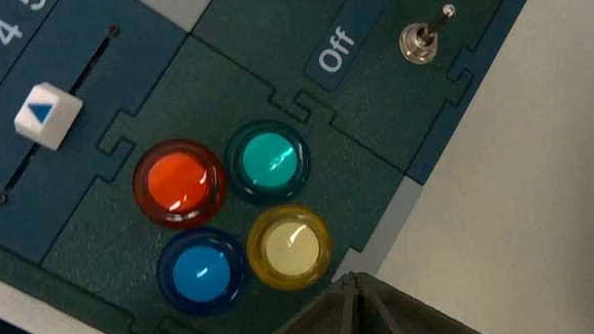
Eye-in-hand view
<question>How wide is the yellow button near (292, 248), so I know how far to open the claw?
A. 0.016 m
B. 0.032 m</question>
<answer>B</answer>
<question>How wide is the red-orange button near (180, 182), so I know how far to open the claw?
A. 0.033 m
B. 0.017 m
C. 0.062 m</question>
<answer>A</answer>
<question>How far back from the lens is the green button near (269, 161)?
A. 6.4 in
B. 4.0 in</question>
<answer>A</answer>
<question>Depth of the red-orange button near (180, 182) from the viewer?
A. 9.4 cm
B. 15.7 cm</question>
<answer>B</answer>
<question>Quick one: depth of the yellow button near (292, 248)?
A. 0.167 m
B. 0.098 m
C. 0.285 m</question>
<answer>A</answer>
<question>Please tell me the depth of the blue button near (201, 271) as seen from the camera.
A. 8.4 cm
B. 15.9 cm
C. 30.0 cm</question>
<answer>B</answer>
